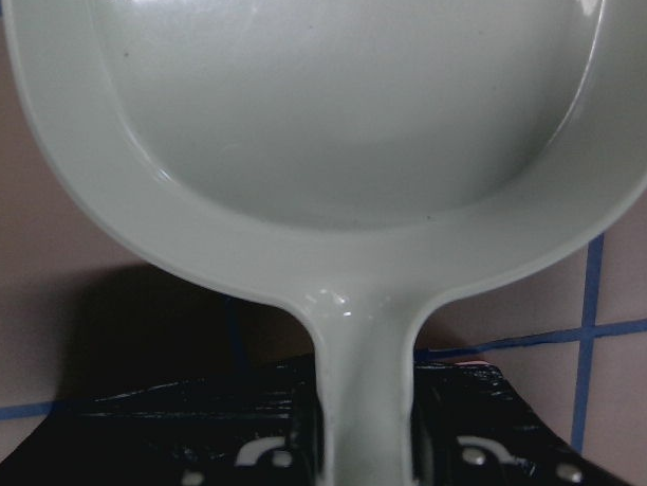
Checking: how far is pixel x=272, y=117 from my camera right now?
approximately 197mm

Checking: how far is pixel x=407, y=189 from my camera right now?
approximately 200mm

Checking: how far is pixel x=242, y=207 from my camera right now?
approximately 202mm

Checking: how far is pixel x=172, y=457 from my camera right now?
approximately 254mm

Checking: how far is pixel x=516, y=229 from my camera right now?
approximately 166mm

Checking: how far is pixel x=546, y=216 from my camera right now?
approximately 162mm

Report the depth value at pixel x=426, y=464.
approximately 132mm

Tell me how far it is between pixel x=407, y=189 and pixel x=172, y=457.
approximately 181mm

